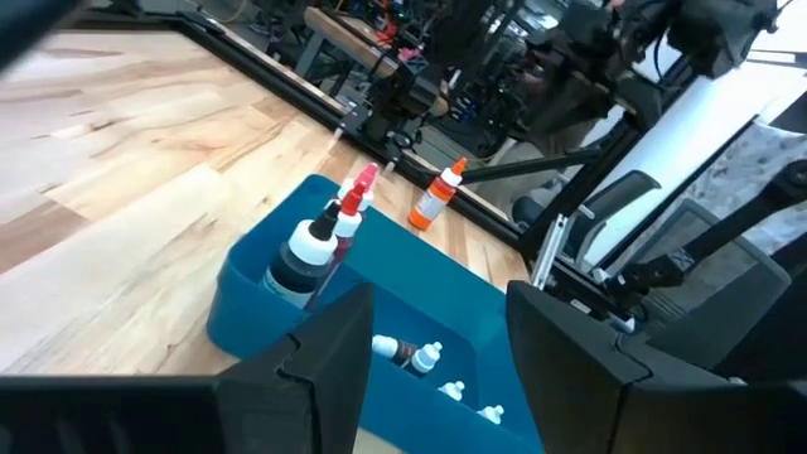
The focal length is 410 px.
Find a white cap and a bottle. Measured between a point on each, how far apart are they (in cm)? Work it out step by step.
White cap: at (312, 250), depth ~ 24.9 cm
Bottle: at (441, 191), depth ~ 58.5 cm
Offset in the image plane ~ 12.8 cm
Depth offset = 58.5 - 24.9 = 33.6 cm
Distance = sqrt(offset in the image plane**2 + depth offset**2) = sqrt(12.8**2 + 33.6**2) = 36.0 cm
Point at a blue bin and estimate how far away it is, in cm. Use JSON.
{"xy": [435, 304], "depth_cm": 44.1}
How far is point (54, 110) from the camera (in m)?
0.353
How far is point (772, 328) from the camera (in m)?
1.383
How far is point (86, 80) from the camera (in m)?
0.416
